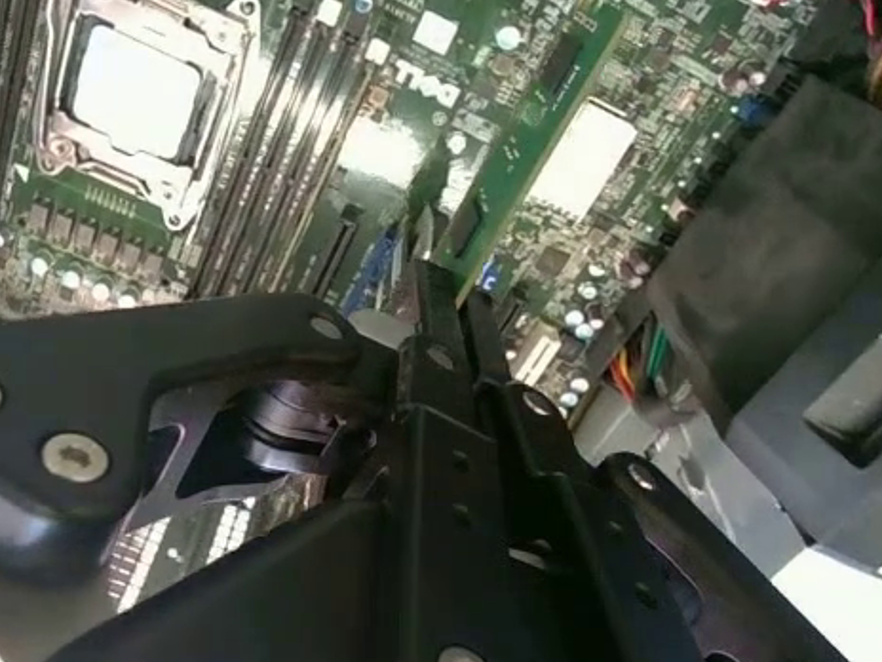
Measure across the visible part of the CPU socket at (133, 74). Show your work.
Physical span ≈ 7.6 cm
Endpoints: (46, 35), (235, 120)
Span in pixels = √((235 − 46)² + (120 − 35)²) = 207 px
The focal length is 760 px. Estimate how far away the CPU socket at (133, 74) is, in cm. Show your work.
Distance from the camera = focal length × physical span / span in pixels = 760 × 7.6 / 207 = 27.9 cm
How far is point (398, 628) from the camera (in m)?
0.068
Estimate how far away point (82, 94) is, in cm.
29.1
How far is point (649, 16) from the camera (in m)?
0.272
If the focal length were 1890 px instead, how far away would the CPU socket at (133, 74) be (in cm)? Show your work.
Distance from the camera = focal length × physical span / span in pixels = 1890 × 7.6 / 207 = 69.4 cm
